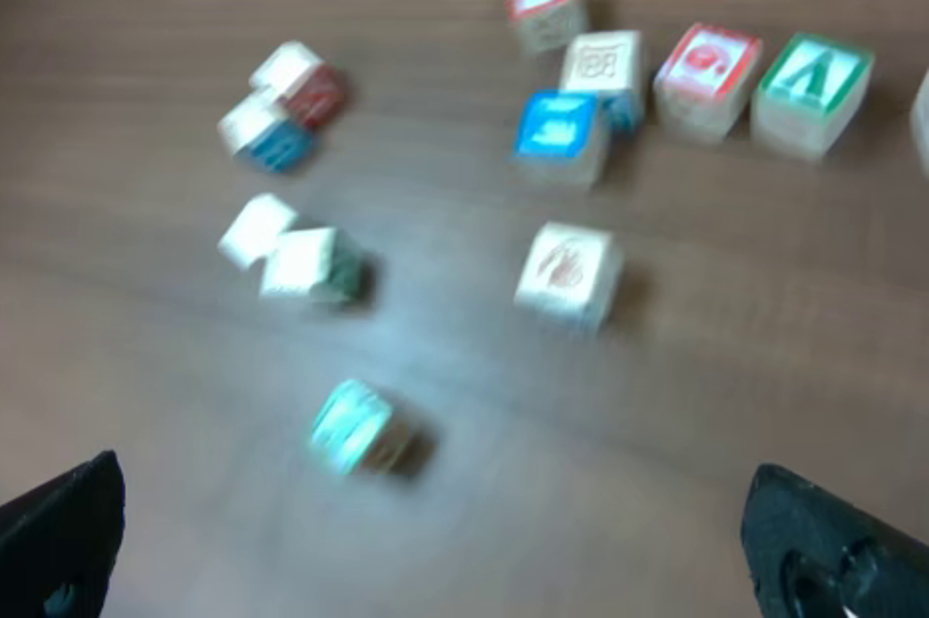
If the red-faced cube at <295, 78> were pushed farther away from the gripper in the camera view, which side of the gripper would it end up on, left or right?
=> left
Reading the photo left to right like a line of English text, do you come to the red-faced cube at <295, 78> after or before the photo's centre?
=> before
